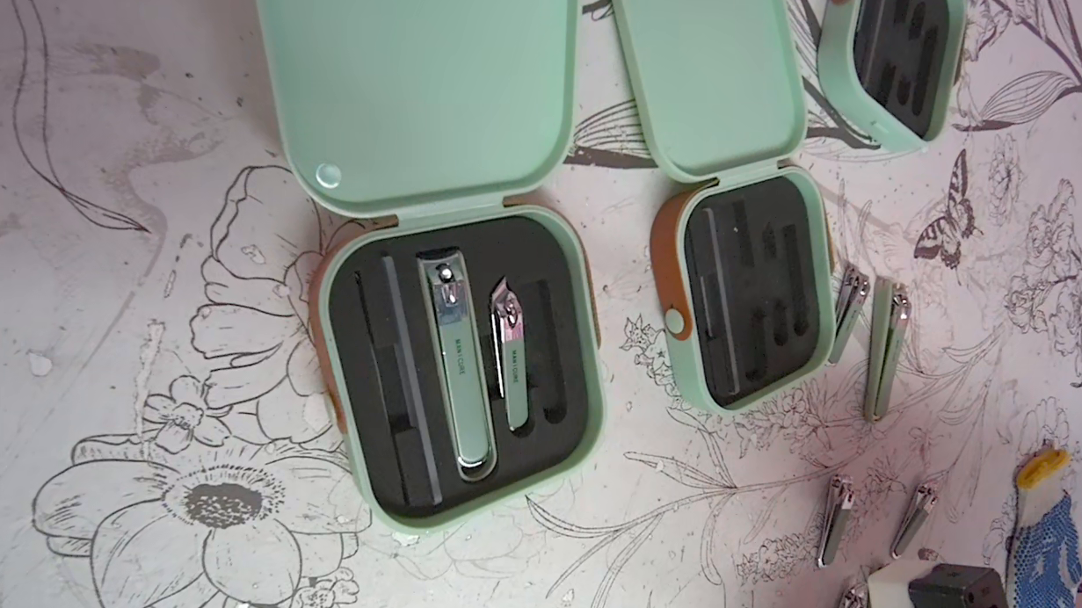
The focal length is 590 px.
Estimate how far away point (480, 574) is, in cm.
25.7
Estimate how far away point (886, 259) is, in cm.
38.7
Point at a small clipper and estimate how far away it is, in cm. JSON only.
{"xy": [503, 302], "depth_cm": 23.6}
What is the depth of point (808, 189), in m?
0.318
